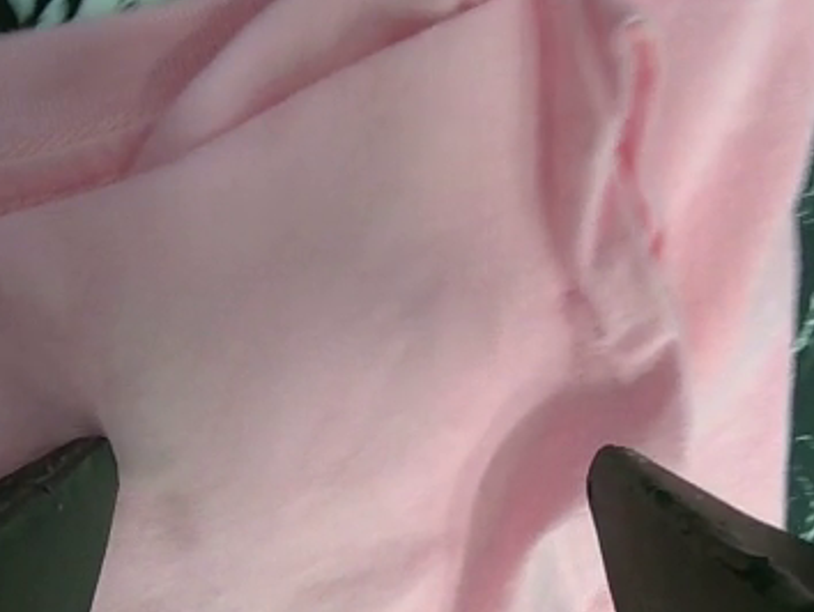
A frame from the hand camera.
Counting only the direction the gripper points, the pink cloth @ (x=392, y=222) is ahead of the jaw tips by 3.6 centimetres.
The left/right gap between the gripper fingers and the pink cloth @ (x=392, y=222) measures 0.7 centimetres to the right.
